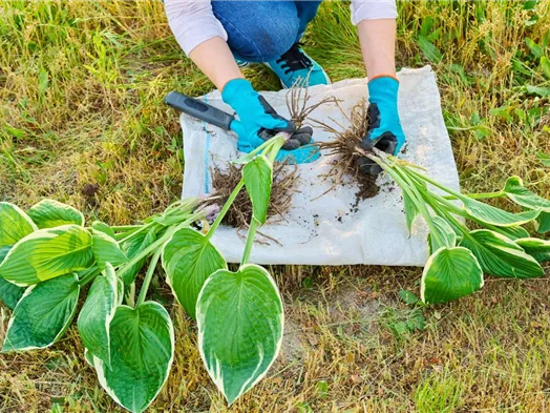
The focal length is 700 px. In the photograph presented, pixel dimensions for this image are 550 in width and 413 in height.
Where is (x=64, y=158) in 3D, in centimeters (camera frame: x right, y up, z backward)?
(-53, 12, -180)

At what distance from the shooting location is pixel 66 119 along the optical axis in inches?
74.4

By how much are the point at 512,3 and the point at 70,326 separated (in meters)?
1.40

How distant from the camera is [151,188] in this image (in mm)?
1719

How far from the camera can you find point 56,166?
178cm

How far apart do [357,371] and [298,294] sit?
219 mm

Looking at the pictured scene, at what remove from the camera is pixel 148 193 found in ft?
5.56

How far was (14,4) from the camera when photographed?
2049 mm

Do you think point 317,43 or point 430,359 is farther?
point 317,43

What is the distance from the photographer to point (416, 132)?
5.67 feet

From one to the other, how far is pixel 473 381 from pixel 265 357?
431 mm

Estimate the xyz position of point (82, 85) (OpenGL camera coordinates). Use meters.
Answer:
(-0.52, 0.32, -1.93)

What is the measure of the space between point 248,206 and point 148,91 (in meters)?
0.52

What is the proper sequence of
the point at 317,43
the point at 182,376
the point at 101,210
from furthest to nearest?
the point at 317,43, the point at 101,210, the point at 182,376

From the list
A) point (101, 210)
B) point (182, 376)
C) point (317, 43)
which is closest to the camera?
point (182, 376)

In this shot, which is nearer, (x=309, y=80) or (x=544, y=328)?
(x=544, y=328)

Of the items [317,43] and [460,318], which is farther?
[317,43]

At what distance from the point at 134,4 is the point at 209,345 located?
4.03ft

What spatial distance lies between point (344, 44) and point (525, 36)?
1.63 feet

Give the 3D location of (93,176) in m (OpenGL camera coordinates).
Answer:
(-0.44, 0.07, -1.72)

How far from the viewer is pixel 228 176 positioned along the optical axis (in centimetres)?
159

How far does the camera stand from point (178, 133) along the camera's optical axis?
1.80 metres

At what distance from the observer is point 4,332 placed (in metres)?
1.49
